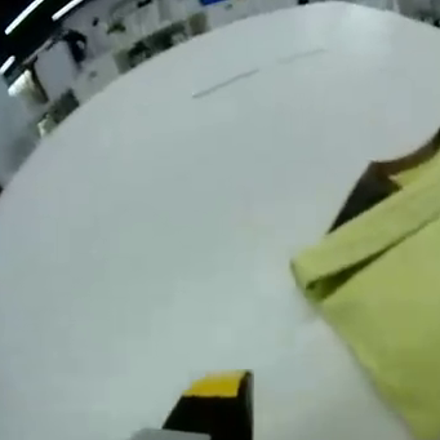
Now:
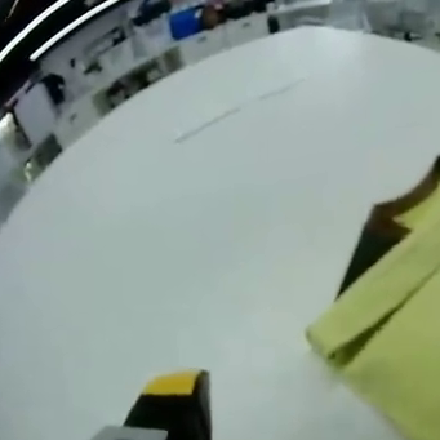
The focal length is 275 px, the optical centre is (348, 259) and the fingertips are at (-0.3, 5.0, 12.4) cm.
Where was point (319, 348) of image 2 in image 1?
[299, 279]
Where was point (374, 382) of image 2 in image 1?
[348, 318]
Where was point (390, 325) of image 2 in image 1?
[370, 269]
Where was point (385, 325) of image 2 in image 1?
[365, 268]
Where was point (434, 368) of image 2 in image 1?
[407, 315]
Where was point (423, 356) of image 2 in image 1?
[398, 302]
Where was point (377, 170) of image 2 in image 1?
[380, 134]
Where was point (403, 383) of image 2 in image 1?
[375, 324]
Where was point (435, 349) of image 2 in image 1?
[410, 297]
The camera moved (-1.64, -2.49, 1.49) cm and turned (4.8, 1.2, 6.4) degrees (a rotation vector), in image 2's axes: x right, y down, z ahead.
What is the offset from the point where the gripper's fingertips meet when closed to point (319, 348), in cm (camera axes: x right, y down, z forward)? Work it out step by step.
Match in image 1: (299, 279)
Lens distortion: too large to triangulate
Estimated depth ≈ 17.3 cm
Right of the camera ≈ -1.9 cm
Down from the camera ≈ 5.8 cm
From the fingertips = (right, down, depth) − fingertips = (-1.9, 5.8, 17.3) − (-0.3, 5.0, 12.4) = (-1.6, 0.8, 4.9) cm
Between the fingers? no
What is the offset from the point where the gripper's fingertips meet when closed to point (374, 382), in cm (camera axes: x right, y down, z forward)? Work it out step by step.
Match in image 1: (348, 318)
Lens distortion: too large to triangulate
Estimated depth ≈ 17.7 cm
Right of the camera ≈ 1.9 cm
Down from the camera ≈ 8.5 cm
From the fingertips = (right, down, depth) − fingertips = (1.9, 8.5, 17.7) − (-0.3, 5.0, 12.4) = (2.2, 3.5, 5.3) cm
Between the fingers? no
